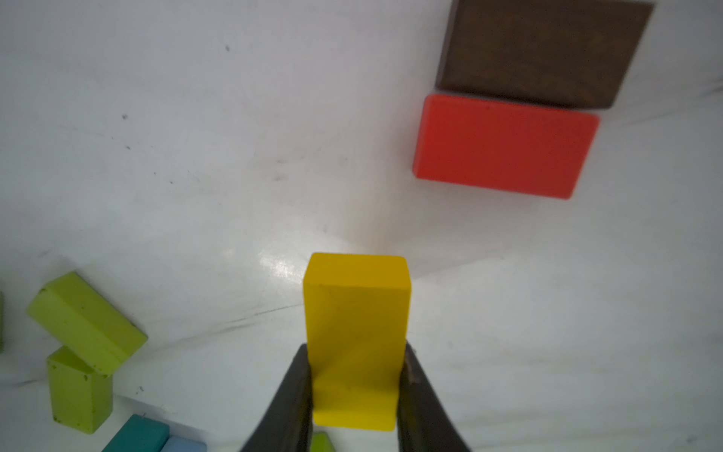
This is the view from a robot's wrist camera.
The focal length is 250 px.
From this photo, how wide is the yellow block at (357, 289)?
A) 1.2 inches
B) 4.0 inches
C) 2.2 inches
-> A)
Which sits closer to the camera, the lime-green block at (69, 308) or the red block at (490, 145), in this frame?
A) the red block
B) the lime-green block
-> A)
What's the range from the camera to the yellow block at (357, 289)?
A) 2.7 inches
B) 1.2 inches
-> A)
